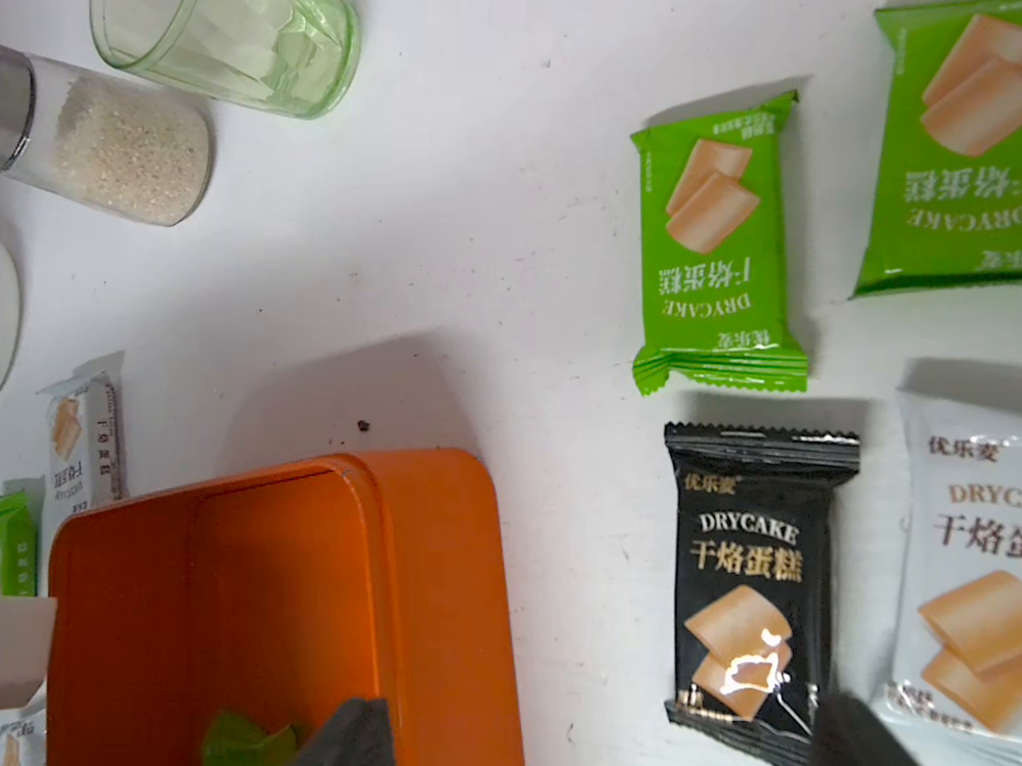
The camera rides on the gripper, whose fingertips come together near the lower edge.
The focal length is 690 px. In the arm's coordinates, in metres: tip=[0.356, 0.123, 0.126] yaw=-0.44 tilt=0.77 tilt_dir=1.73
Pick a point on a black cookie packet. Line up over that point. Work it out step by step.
Black cookie packet: pixel (758, 480)
Spot straight below the gripper: (777, 600)
Error right in the picture ≈ -0.004 m
Error up in the picture ≈ 0.029 m
Picture right, in the arm's axes = (cos(yaw), sin(yaw)) = (cos(-0.44), sin(-0.44)) = (0.905, -0.426)
Picture up, in the arm's axes = (-sin(yaw), cos(yaw)) = (0.426, 0.905)
Move = error right × picture right + error up × picture up = -0.004 × (0.905, -0.426) + 0.029 × (0.426, 0.905) = (0.009, 0.028) m
New position = tip + move = (0.356, 0.123) + (0.009, 0.028) = (0.365, 0.151) m
Distance to move = √(0.009² + 0.028²) = 0.029 m
Lined up before moving (within 0.02 m)? 0.029 ≥ 0.02, so no
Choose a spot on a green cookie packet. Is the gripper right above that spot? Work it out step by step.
Green cookie packet: pixel (983, 118)
Spot straight below the gripper: (777, 600)
Error right in the picture ≈ 0.055 m
Error up in the picture ≈ 0.113 m
Picture right, in the arm's axes = (cos(yaw), sin(yaw)) = (cos(-0.44), sin(-0.44)) = (0.905, -0.426)
Picture up, in the arm's axes = (-sin(yaw), cos(yaw)) = (0.426, 0.905)
Move = error right × picture right + error up × picture up = 0.055 × (0.905, -0.426) + 0.113 × (0.426, 0.905) = (0.098, 0.079) m
New position = tip + move = (0.356, 0.123) + (0.098, 0.079) = (0.454, 0.202) m
Distance to move = √(0.098² + 0.079²) = 0.126 m
Lined up (within 0.02 m)? 0.126 ≥ 0.02, so no
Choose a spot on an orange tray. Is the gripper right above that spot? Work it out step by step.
Orange tray: pixel (301, 586)
Spot straight below the gripper: (777, 600)
Error right in the picture ≈ -0.202 m
Error up in the picture ≈ -0.018 m, ignoring height (the point only appears above the landing spot because of the viewpoint)
Picture right, in the arm's axes = (cos(yaw), sin(yaw)) = (cos(-0.44), sin(-0.44)) = (0.905, -0.426)
Picture up, in the arm's axes = (-sin(yaw), cos(yaw)) = (0.426, 0.905)
Move = error right × picture right + error up × picture up = -0.202 × (0.905, -0.426) + (-0.018) × (0.426, 0.905) = (-0.190, 0.070) m
New position = tip + move = (0.356, 0.123) + (-0.190, 0.070) = (0.166, 0.193) m
Distance to move = √((-0.190)² + 0.070²) = 0.202 m
Lined up (within 0.02 m)? 0.202 ≥ 0.02, so no
